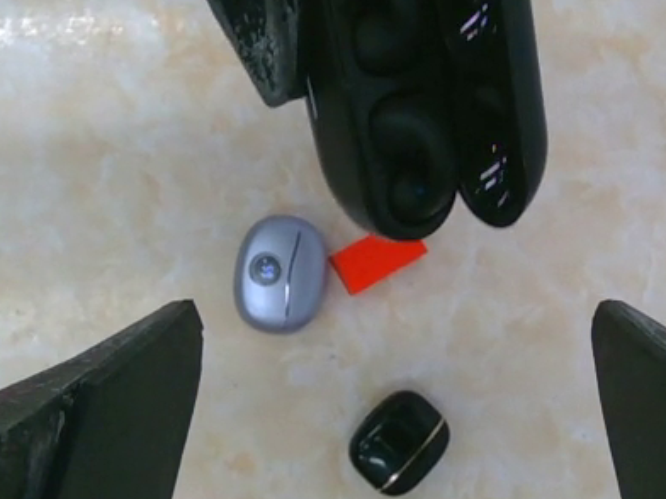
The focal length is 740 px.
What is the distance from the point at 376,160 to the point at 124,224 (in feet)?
0.955

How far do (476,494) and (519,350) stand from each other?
8.6cm

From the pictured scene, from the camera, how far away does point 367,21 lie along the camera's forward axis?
0.136 meters

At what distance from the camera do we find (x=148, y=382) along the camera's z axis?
0.123m

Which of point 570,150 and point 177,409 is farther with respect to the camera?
point 570,150

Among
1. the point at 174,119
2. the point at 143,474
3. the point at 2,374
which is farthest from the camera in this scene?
the point at 174,119

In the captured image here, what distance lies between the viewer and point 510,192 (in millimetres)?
143

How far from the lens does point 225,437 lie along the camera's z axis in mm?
404

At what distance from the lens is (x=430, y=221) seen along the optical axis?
0.148 meters

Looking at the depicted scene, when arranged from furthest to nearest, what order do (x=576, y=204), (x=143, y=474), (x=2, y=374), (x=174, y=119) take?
(x=576, y=204) > (x=174, y=119) > (x=2, y=374) > (x=143, y=474)

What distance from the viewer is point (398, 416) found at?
0.399m

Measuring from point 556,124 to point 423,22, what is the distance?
1.126 feet

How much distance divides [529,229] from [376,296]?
105 mm

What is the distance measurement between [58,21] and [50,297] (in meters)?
0.150

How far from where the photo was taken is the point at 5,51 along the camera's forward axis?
0.408 metres

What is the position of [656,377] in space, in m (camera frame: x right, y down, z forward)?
(0.049, 0.020, 0.107)

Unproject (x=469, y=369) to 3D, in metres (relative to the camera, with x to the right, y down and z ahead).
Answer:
(0.081, 0.070, 0.429)

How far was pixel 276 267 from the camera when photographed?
1.280 ft

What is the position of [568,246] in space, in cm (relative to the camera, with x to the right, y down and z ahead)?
(14.8, -0.1, 44.7)

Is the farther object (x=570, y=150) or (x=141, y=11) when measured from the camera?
(x=570, y=150)

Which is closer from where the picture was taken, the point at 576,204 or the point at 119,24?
the point at 119,24

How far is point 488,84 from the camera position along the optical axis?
13.7 centimetres

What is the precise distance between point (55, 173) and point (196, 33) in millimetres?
110
